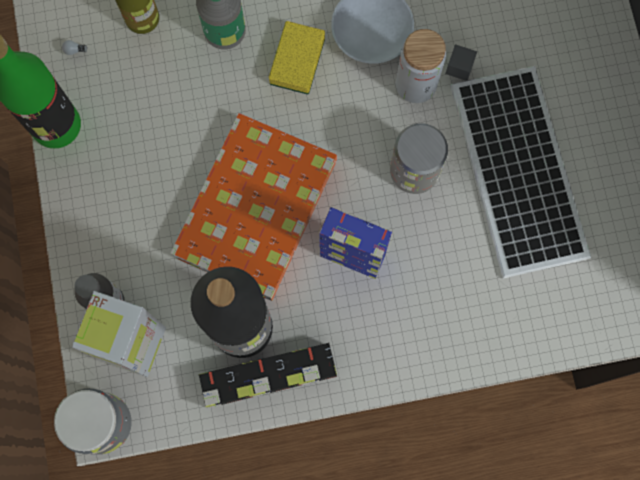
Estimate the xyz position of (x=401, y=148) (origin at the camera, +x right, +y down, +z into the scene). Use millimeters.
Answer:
(112, -126, 1393)

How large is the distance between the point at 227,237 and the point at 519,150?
44.5 cm

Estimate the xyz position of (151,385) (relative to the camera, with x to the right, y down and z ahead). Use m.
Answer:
(-0.238, 0.206, 1.435)

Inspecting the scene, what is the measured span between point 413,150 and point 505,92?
211 millimetres

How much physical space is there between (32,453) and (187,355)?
0.891 meters

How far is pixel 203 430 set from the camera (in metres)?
1.421

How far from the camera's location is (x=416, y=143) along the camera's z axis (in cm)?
139.5

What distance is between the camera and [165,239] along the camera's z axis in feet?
4.857

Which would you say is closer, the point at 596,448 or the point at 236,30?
the point at 236,30

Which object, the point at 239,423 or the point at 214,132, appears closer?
the point at 239,423

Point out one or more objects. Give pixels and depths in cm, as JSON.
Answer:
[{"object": "keyboard", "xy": [519, 172], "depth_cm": 148.2}, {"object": "book", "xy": [255, 203], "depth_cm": 145.8}]

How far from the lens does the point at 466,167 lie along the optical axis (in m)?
1.501

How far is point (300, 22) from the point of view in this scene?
1.552 meters

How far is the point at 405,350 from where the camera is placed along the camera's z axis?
4.737ft

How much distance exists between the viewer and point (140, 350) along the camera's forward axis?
1.333 meters

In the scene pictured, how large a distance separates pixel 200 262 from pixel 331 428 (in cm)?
95.0

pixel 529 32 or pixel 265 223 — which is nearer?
pixel 265 223

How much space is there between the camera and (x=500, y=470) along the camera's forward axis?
2.262m
